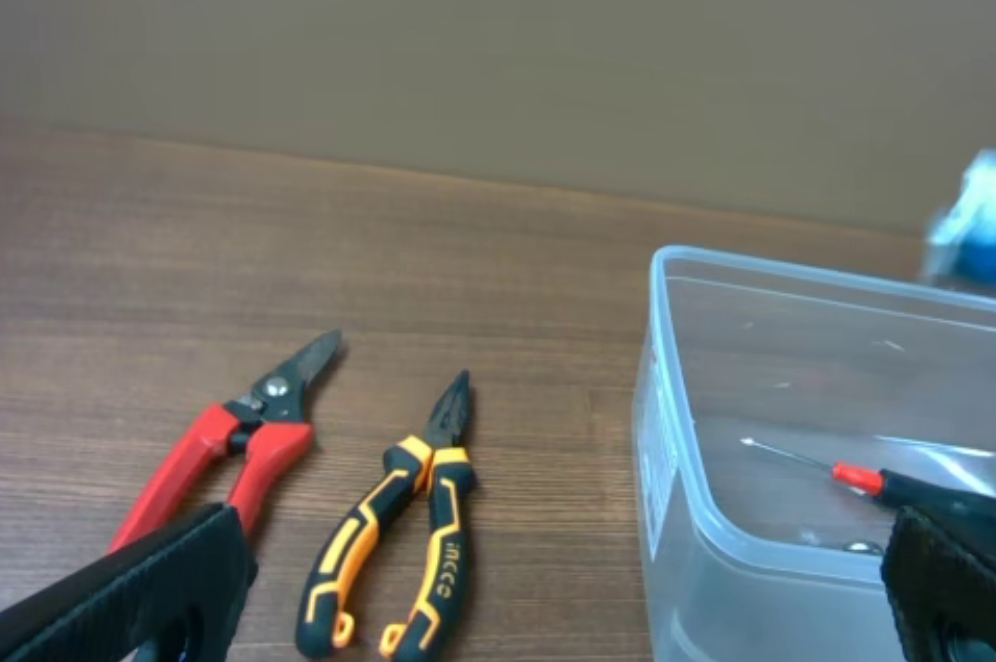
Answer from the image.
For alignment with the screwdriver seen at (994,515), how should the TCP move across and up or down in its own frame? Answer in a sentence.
Shift 0.213 metres right and 0.174 metres down.

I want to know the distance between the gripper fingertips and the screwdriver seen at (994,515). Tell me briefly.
0.331 metres, roughly.

